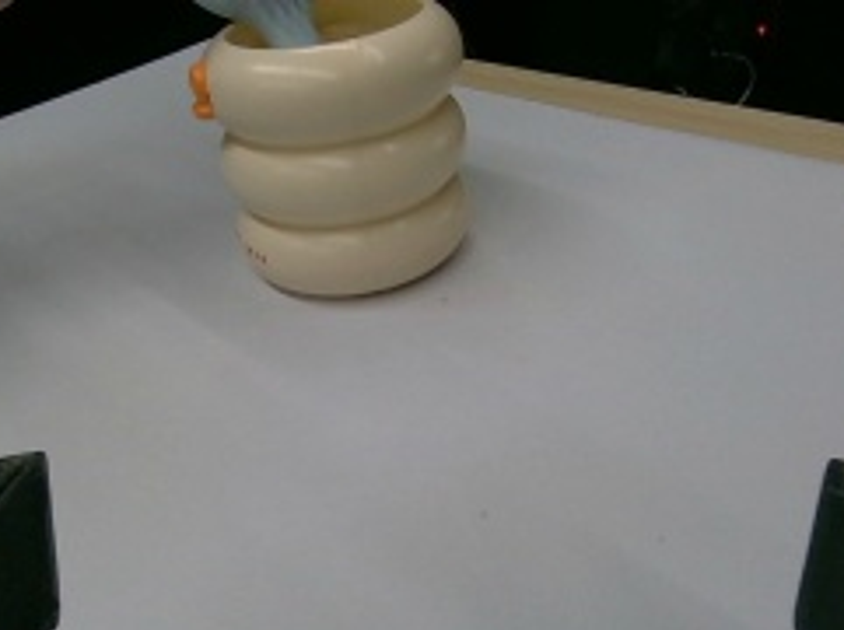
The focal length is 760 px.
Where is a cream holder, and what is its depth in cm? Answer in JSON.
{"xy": [337, 113], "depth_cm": 26.8}
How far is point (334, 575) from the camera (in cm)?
21.6
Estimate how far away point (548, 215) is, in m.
0.354
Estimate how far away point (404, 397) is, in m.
0.271
